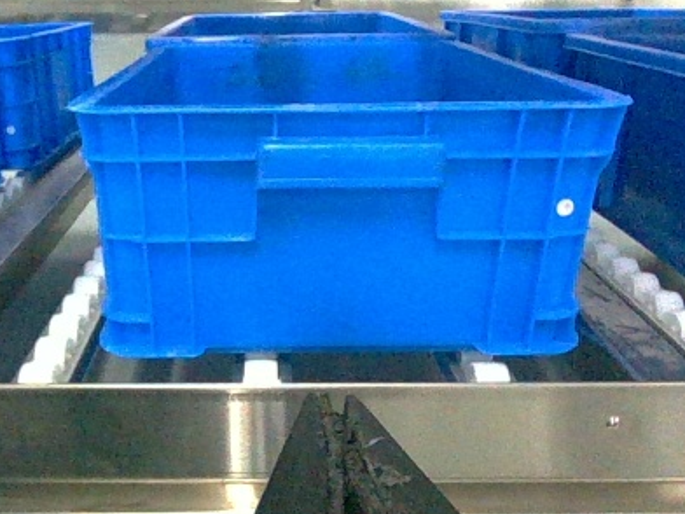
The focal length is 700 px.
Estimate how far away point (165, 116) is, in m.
0.385
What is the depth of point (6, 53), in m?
0.846
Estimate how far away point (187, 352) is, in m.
0.457
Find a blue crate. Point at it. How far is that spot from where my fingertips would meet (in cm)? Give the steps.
Where the fingertips would meet: pixel (310, 458), depth ≈ 10.1 cm
Blue crate: pixel (381, 193), depth ≈ 40.5 cm
Forward = object depth - fingertip depth = 40.5 - 10.1 = 30.4 cm
Right of the fingertips ≈ 6.8 cm
Down from the fingertips ≈ -8.4 cm
Straight-line distance = sqrt(forward^2 + right^2 + down^2) = sqrt(30.4^2 + 6.8^2 + (-8.4)^2) = 32.3 cm
